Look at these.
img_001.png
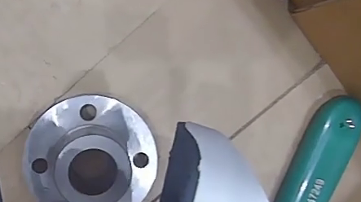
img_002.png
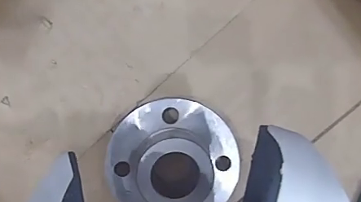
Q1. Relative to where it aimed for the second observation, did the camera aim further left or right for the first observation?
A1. right

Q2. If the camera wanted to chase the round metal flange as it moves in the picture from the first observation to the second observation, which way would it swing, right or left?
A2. right

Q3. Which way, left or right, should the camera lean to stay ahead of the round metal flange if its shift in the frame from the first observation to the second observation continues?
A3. right

